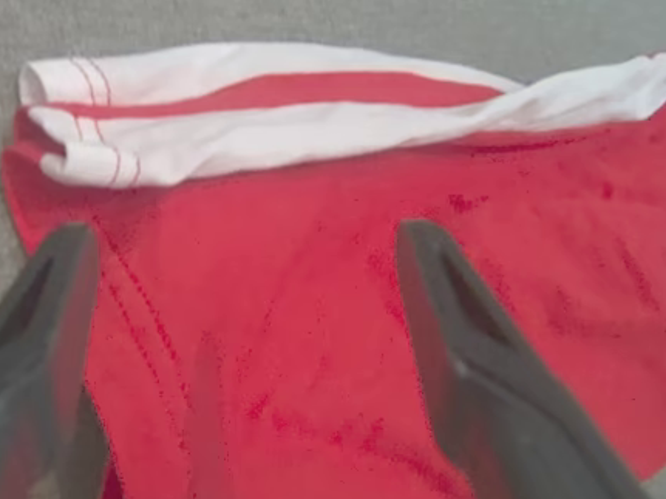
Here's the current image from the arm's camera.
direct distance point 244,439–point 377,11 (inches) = 6.8
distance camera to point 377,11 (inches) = 11.0
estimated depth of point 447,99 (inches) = 9.2
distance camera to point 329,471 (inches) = 7.0
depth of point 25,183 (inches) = 6.8
